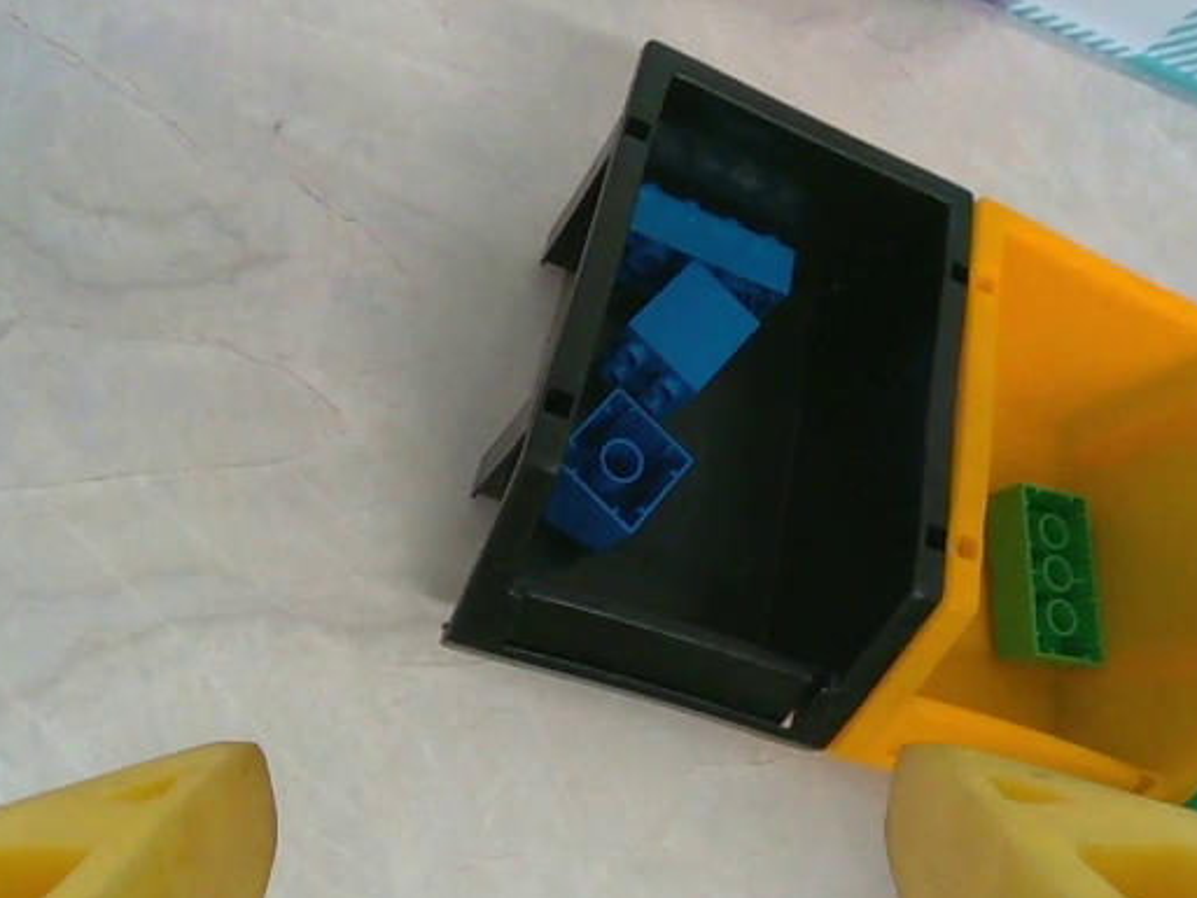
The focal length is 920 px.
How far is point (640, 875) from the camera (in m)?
0.28
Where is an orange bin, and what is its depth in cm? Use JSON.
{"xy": [1104, 386], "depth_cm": 35.8}
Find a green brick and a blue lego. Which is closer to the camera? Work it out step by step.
Green brick: at (1041, 567), depth ≈ 33.0 cm
Blue lego: at (621, 467), depth ≈ 27.7 cm
Compare the depths: 27.7 < 33.0
Closer: blue lego
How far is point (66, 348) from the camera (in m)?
0.27
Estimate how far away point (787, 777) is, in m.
0.30
